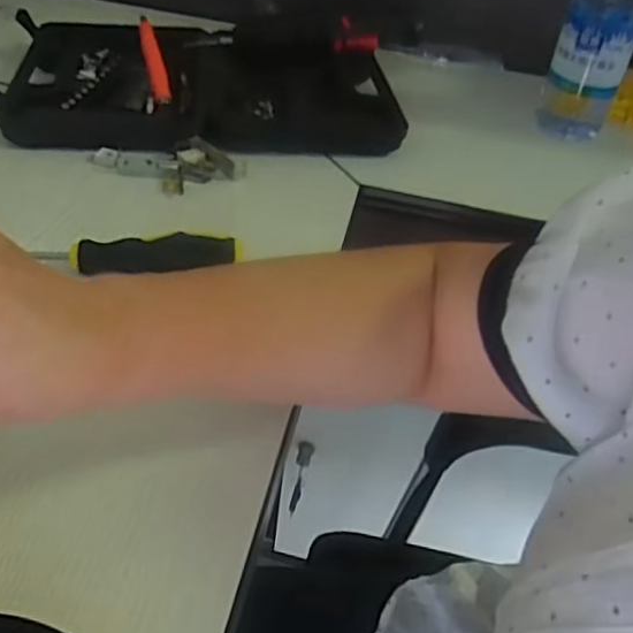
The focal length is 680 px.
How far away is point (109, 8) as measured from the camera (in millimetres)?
781

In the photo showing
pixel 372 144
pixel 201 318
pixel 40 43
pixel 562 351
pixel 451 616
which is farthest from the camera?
pixel 40 43

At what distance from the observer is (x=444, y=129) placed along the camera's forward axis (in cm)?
63.3

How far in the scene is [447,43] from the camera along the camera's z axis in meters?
0.72

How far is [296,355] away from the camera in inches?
12.18

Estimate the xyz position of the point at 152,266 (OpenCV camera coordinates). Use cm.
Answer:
(-10.5, -3.3, 42.8)

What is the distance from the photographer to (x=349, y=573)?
60.5 cm

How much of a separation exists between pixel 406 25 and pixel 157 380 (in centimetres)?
54.0

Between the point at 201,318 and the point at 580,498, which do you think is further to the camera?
the point at 580,498

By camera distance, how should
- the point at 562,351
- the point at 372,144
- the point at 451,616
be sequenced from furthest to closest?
the point at 372,144 > the point at 451,616 > the point at 562,351

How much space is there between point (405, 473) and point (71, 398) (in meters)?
0.68

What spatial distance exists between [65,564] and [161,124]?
0.36 m

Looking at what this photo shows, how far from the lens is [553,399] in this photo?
30.0 cm

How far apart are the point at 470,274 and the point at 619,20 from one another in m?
0.34

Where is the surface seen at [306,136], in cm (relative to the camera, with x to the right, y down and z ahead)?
(-0.9, -15.9, 58.2)

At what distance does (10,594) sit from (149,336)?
0.417 feet

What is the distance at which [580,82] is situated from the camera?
1.957 feet

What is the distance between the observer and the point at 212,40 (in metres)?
0.65

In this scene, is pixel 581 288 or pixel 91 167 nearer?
pixel 581 288

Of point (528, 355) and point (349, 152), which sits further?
point (349, 152)

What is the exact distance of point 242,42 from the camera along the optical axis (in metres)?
0.63

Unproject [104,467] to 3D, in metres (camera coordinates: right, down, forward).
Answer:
(-0.104, 0.072, 0.337)

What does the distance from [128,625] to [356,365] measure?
14.7 cm
